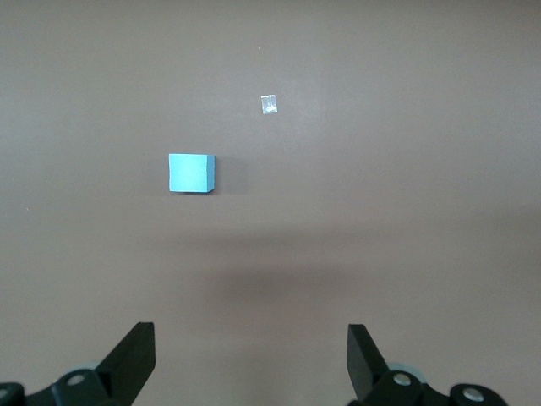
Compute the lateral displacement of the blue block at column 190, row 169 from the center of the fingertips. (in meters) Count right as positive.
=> -0.124
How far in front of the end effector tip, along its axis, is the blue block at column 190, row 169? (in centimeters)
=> 37.6
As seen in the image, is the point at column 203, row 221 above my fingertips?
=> yes
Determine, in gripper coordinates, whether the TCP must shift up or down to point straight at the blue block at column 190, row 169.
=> up
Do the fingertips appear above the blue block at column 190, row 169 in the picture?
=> no
